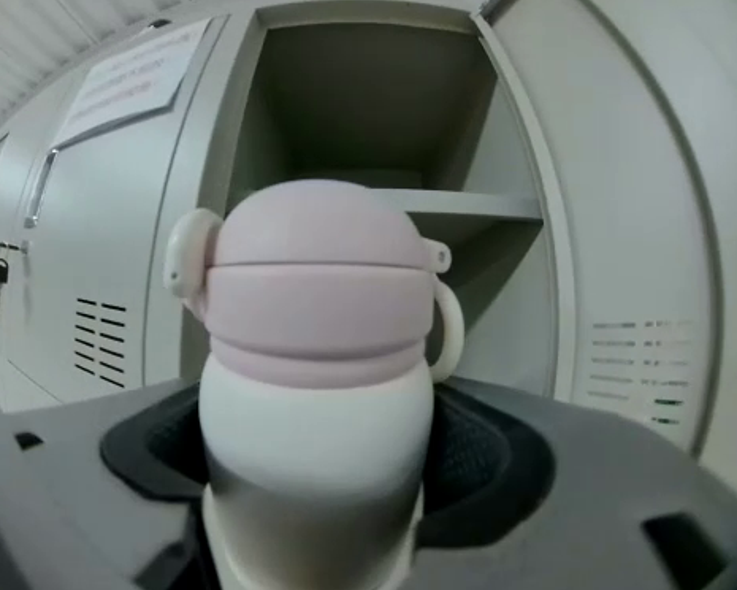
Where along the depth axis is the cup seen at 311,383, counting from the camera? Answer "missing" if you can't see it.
2.4 inches.

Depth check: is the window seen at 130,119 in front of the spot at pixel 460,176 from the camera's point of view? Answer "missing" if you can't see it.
missing

